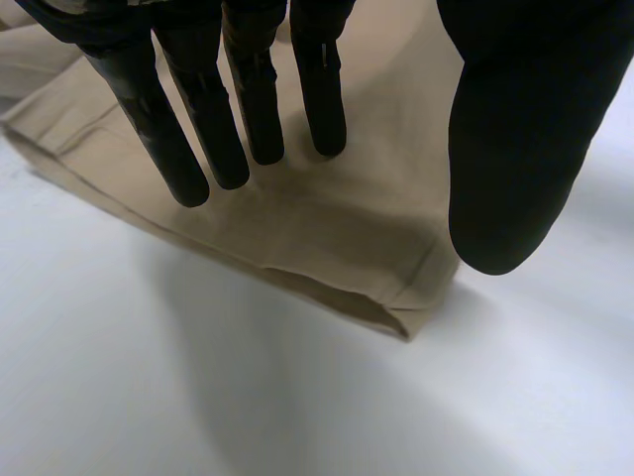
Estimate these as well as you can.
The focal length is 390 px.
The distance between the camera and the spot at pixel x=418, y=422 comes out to 4.7 inches.
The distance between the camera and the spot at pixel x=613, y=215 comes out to 5.6 inches.
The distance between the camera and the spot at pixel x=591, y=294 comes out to 5.1 inches.
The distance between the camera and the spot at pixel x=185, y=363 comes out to 5.4 inches.
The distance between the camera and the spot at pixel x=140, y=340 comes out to 5.7 inches.
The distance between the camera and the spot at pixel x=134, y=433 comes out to 5.0 inches.
